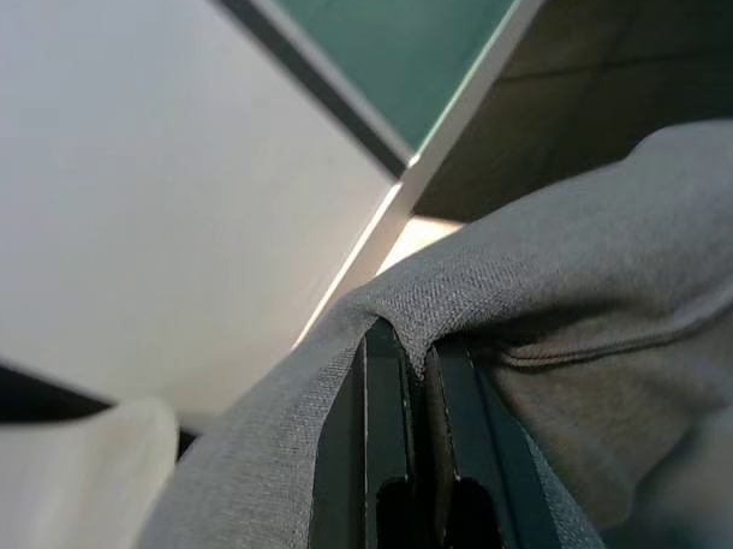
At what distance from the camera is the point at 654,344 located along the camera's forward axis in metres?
0.117

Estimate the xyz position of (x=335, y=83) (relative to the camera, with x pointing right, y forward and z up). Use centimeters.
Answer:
(-7.1, 109.5, 43.5)

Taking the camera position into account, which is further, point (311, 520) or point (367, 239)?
point (367, 239)

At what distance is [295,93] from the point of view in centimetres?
104.7

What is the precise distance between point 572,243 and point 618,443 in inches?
1.99

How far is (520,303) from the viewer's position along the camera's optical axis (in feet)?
0.333

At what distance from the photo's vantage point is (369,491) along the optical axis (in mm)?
66

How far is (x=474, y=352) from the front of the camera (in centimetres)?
10.5

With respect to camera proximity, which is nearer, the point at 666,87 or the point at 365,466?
the point at 365,466

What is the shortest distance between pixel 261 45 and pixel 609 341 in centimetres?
103.6

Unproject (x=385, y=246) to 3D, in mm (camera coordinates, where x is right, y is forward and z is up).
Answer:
(46, 1260, 72)

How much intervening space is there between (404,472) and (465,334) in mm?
39

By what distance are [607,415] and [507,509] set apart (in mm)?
65

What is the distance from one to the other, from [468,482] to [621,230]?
78 mm

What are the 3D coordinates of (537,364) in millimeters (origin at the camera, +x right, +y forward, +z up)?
(39, 112, -21)

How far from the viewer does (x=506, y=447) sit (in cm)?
7.4

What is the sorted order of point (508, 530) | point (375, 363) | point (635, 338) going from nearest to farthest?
point (508, 530) → point (375, 363) → point (635, 338)

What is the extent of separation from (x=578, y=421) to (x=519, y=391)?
1.7 centimetres

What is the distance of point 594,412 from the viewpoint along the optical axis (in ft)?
0.378

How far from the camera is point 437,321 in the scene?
0.097 metres

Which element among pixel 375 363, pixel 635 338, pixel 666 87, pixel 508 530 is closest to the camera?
pixel 508 530

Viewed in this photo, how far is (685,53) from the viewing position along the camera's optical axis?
3.085 feet
